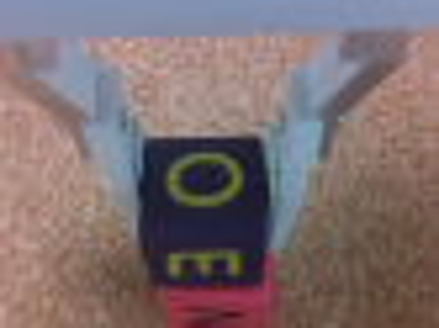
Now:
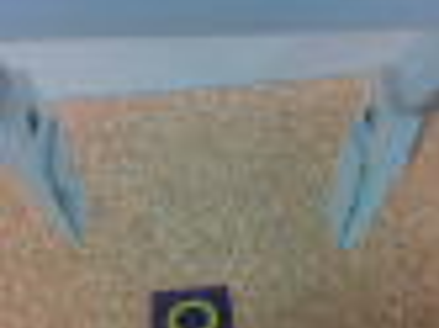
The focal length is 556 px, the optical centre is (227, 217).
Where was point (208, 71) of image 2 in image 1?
out of view
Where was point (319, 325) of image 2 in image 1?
[379, 224]
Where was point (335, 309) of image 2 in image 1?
[402, 206]
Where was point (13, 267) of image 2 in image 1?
out of view
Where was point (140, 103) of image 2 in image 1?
out of view
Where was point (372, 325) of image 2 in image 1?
out of view
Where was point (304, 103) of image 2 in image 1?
out of view
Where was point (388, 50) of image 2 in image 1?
out of view
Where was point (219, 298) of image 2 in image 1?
[247, 152]
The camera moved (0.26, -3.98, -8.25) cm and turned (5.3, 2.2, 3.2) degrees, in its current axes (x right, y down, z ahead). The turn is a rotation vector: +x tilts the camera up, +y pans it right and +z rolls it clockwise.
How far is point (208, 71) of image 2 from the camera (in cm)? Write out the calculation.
Match in image 1: out of view, so can't triangulate
Depth by eye ≈ 44.3 cm
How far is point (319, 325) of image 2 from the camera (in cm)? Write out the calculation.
Match in image 1: (379, 224)
Lens distortion: small
Without the rotation = (379, 224) rotated by (-5.3, -2.2, -3.2) degrees = (359, 267)
Parallax in y = 267 - 325 = -58 px
Pixels from centre = 267 - 217 = 50 px
Depth = (focal length * move down - pixels from centre * move ahead) / parallax = (556 * (-3.98) - 50 * (-8.25)) / (-58) = (-2212.88 - (-412.5)) / (-58) = -1800.38 / (-58) = 31.0 cm
